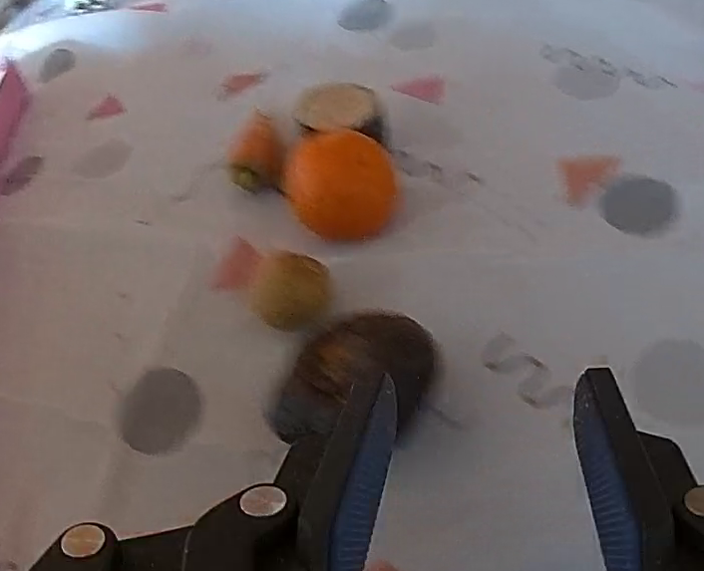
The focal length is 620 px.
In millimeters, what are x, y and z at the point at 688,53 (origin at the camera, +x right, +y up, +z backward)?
(169, 118, -262)

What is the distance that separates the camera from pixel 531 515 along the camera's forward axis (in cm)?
15.2

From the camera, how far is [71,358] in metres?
0.22

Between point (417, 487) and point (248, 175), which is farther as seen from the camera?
point (248, 175)

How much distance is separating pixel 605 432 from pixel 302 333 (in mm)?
129

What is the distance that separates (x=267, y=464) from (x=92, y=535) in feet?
0.33

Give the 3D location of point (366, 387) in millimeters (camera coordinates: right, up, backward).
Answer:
(2, -19, -114)

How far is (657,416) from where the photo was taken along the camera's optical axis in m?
0.16

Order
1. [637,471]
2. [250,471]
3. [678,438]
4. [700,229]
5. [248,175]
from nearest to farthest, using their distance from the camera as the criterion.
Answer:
[637,471] < [678,438] < [250,471] < [700,229] < [248,175]

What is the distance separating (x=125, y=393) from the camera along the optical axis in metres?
0.20

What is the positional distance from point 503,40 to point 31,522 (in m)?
0.31

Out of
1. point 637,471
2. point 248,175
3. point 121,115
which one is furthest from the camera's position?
point 121,115

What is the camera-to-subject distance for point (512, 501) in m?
0.16

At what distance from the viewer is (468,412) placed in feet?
0.58

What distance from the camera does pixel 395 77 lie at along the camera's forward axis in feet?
0.97

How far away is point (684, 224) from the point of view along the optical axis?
0.20 meters

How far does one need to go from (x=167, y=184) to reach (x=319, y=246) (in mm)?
91

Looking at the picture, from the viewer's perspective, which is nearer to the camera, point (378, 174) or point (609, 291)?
point (609, 291)

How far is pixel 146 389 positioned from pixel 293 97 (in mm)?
168

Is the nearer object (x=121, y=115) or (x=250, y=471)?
(x=250, y=471)

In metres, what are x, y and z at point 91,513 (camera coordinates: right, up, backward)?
(-0.086, -0.073, -0.175)

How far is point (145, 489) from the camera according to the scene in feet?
0.58

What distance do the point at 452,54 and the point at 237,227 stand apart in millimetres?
148
